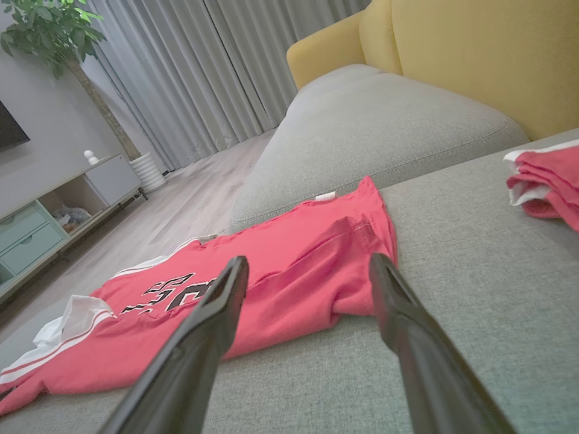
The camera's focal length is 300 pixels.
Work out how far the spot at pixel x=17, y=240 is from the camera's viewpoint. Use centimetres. 181.9 centimetres
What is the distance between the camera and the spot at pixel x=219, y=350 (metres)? 0.078 metres
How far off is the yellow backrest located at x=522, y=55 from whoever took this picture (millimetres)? 451 millimetres
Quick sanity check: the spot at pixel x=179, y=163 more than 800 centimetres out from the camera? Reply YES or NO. NO
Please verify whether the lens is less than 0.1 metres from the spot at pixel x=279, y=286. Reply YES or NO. NO
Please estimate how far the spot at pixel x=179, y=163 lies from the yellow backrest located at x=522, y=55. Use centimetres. 394.9 centimetres
